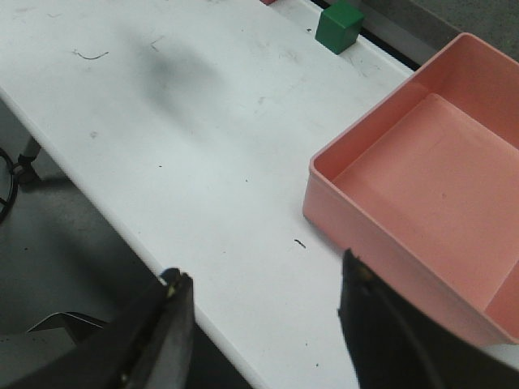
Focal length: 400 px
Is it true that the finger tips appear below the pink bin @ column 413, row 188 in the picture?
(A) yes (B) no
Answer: A
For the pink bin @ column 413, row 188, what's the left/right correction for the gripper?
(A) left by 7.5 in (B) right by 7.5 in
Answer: B
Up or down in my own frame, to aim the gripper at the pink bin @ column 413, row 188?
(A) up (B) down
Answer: B
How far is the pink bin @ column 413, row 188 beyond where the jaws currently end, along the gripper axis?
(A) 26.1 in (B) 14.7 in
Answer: B
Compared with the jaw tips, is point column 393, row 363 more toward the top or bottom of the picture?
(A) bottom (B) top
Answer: A
